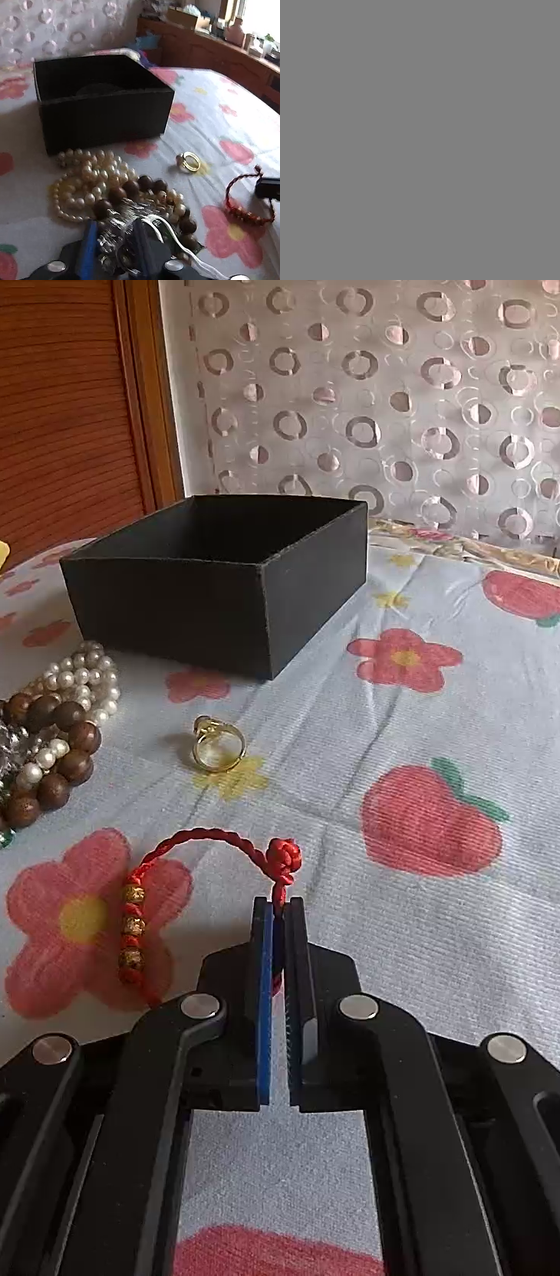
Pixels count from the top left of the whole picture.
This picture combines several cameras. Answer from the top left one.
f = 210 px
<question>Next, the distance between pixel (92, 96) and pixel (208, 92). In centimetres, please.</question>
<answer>Estimated: 27.3 cm.</answer>
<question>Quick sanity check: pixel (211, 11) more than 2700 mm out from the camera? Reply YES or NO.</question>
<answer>NO</answer>
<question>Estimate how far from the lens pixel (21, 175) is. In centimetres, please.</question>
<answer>16.6 cm or so.</answer>
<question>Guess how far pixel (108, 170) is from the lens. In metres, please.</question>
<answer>Roughly 0.164 m.</answer>
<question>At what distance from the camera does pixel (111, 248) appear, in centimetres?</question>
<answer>About 11.0 cm.</answer>
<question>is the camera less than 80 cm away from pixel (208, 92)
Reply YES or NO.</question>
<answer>YES</answer>
